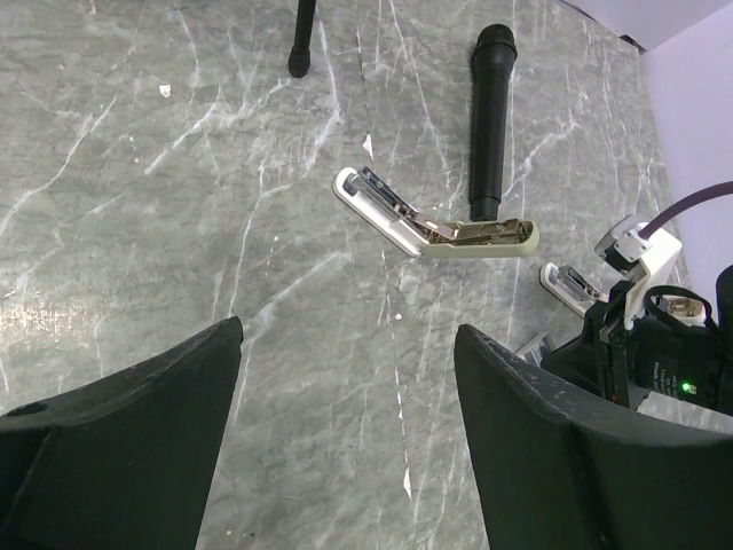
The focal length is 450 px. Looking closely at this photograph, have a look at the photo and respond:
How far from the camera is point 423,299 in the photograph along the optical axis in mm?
419

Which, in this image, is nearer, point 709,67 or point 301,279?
point 301,279

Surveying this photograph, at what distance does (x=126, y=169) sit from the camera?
30.6cm

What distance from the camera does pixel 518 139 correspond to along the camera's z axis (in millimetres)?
544

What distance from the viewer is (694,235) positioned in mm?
746

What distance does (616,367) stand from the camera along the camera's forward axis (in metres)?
0.353

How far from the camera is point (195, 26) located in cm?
35.2

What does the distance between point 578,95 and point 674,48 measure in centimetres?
29.8

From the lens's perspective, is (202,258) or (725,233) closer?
(202,258)

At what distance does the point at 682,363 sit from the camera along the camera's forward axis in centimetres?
32.6

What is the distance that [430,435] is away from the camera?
0.394m

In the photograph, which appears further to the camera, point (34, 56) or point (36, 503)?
point (34, 56)

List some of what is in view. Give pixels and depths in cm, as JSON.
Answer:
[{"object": "white stapler", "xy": [435, 224], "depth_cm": 38.9}]

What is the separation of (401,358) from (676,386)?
21.0cm

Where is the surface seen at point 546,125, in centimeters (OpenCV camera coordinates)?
(23.8, -19.9, 58.3)

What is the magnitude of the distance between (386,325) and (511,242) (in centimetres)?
12.6

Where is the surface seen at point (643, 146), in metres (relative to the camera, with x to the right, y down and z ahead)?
(0.451, -0.214, 0.720)

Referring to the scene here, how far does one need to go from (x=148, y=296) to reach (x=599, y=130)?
2.130 feet
